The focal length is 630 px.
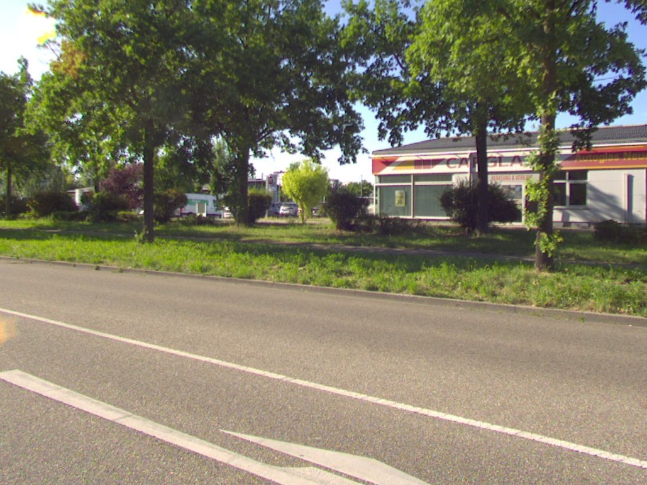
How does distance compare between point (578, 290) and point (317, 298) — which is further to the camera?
point (317, 298)

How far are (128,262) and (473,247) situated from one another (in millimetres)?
10172

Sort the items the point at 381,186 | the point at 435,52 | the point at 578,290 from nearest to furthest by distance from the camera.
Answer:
1. the point at 578,290
2. the point at 435,52
3. the point at 381,186

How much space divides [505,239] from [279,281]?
10.9 meters

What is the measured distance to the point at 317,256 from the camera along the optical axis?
669 inches

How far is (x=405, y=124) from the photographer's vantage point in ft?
80.3

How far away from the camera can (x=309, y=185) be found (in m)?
39.8

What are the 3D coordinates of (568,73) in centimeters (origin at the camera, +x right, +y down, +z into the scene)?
(546, -368, 1393)

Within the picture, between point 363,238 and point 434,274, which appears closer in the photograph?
point 434,274

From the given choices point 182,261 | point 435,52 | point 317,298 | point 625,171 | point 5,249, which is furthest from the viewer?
point 625,171

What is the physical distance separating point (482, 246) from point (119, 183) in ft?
158

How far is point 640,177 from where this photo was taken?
2874 cm

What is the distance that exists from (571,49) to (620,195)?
68.1ft

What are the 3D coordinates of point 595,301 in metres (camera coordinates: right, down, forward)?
(4.19, 0.88, 9.93)

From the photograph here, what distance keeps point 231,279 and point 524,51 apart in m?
7.44

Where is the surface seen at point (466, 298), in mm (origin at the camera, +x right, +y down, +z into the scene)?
(2407, 901, 10821)

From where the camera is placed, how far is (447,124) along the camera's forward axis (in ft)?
72.2

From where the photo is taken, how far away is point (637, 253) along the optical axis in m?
17.3

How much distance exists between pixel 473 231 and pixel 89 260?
1297 centimetres

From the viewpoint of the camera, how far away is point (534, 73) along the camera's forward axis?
38.8 ft

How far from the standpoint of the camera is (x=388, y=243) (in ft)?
70.5

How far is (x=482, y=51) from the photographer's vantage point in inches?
596

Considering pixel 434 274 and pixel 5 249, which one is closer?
pixel 434 274
